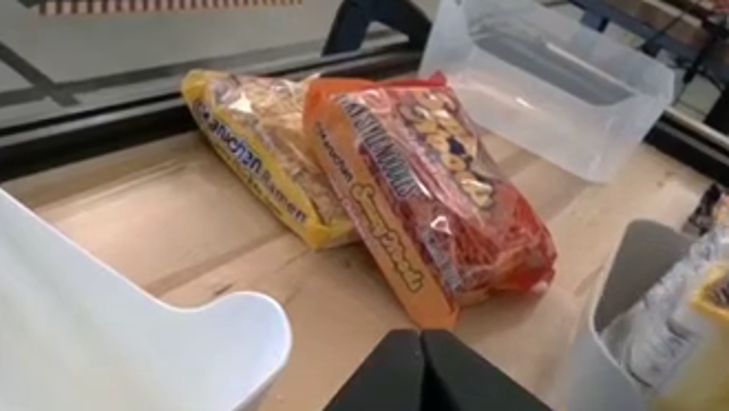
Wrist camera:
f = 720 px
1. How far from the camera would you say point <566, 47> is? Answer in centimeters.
67.9 centimeters, roughly.
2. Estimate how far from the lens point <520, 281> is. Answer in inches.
14.9 inches.
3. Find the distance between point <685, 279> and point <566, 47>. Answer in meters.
Best guess: 0.483 meters.
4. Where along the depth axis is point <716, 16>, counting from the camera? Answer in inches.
I'd estimate 66.4 inches.
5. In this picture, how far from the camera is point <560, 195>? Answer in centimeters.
The depth is 53.2 centimeters.
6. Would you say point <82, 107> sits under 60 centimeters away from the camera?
yep
